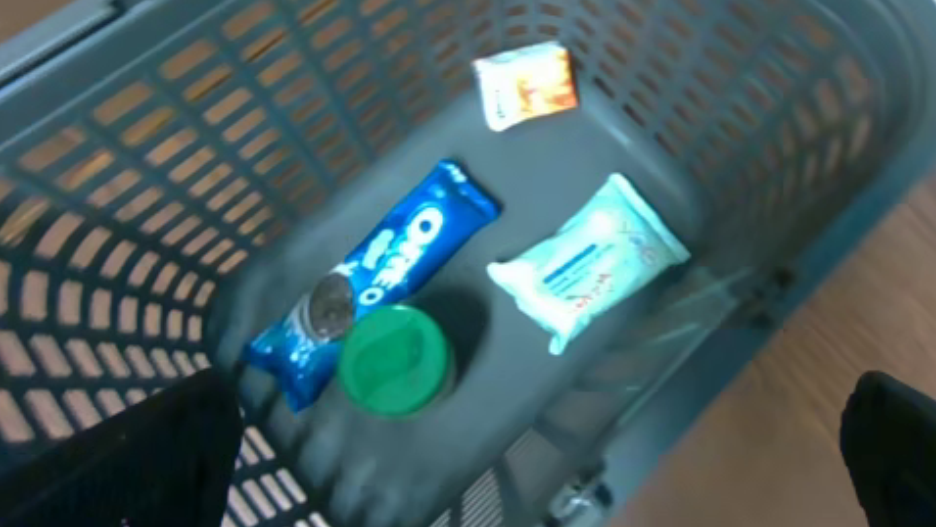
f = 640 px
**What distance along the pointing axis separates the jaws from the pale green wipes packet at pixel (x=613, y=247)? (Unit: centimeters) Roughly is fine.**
34 centimeters

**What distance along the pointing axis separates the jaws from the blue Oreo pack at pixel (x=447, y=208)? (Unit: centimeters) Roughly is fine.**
35 centimeters

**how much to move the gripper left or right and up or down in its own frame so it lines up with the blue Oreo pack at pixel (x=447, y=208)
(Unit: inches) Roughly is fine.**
Left: 3 inches; down: 6 inches

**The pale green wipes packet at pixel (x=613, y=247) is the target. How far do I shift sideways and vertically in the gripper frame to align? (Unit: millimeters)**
Right: 57 millimeters; down: 182 millimeters

